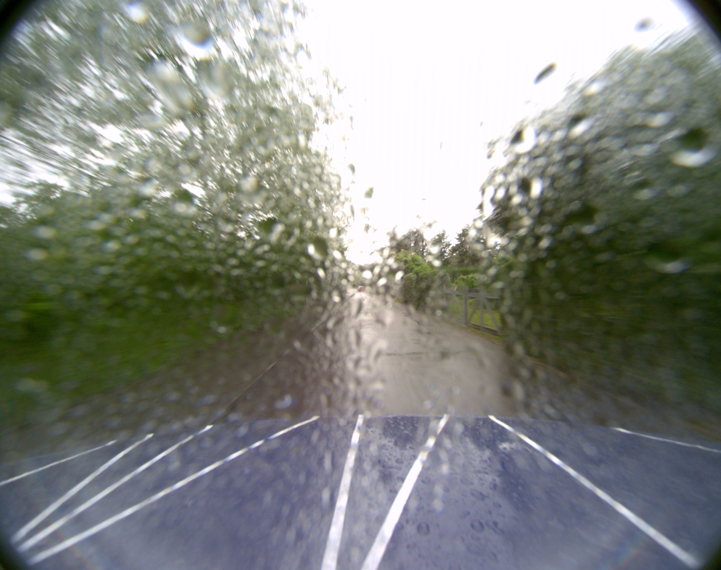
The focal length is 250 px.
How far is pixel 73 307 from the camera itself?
13.1 feet

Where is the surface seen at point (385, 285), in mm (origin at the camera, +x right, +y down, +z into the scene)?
(3315, -305, 34946)

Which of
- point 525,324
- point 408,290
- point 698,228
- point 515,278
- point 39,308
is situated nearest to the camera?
point 698,228

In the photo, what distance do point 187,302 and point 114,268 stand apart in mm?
1629

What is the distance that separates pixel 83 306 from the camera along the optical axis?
418 cm

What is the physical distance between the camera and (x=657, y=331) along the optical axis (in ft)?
9.33

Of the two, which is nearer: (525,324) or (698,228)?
(698,228)

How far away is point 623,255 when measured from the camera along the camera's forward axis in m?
3.05

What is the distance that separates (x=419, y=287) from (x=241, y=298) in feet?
31.9

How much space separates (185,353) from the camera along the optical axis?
5158 mm

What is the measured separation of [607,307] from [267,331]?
27.7 ft

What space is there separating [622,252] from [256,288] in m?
10.1

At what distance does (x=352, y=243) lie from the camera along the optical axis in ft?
68.7

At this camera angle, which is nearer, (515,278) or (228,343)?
(515,278)

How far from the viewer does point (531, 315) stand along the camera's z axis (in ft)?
16.5

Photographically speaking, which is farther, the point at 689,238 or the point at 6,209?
the point at 6,209

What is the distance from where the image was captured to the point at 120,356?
4036mm

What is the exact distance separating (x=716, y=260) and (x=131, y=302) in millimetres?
8322

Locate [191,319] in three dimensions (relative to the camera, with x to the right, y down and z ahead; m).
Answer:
(-4.16, 0.77, 6.17)

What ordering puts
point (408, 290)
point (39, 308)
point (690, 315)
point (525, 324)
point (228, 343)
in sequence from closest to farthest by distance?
point (690, 315) < point (39, 308) < point (525, 324) < point (228, 343) < point (408, 290)

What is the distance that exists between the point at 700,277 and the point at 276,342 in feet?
24.5

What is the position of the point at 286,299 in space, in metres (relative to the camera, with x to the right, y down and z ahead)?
(-3.66, 0.58, 12.33)

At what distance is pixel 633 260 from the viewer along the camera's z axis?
304 cm
